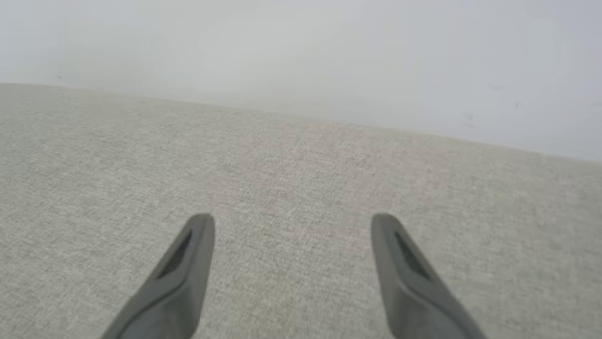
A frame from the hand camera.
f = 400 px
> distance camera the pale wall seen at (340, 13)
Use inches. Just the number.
17
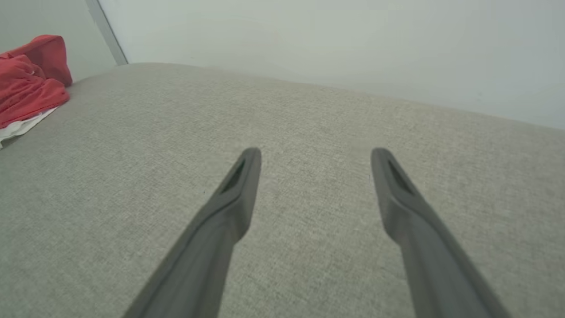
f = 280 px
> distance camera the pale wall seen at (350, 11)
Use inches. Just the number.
16
